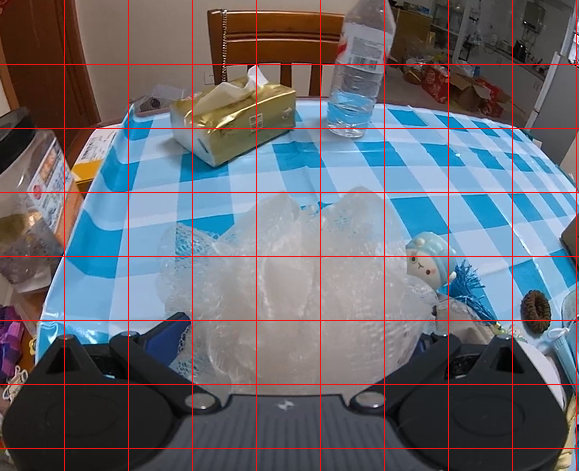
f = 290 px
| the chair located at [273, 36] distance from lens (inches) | 24.2 |
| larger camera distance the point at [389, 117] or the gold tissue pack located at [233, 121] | point at [389, 117] |
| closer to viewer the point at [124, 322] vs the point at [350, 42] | point at [124, 322] |
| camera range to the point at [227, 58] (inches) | 24.1 |
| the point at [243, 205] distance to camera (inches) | 10.9 |
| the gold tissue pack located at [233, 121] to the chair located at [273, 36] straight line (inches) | 19.8 |
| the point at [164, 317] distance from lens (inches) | 7.8 |
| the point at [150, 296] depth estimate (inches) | 8.2 |
